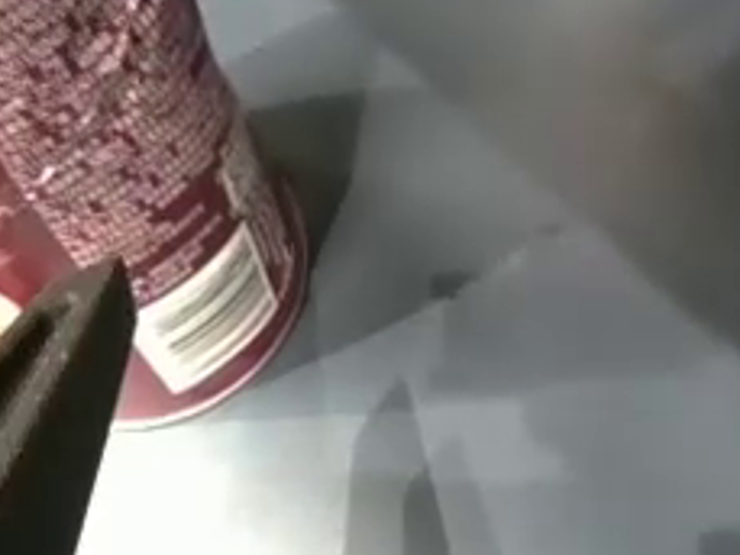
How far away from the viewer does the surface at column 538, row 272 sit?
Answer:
8.4 inches
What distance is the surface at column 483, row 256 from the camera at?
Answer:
8.5 inches
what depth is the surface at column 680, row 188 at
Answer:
8.6 inches
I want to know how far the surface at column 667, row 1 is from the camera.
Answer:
9.5 inches
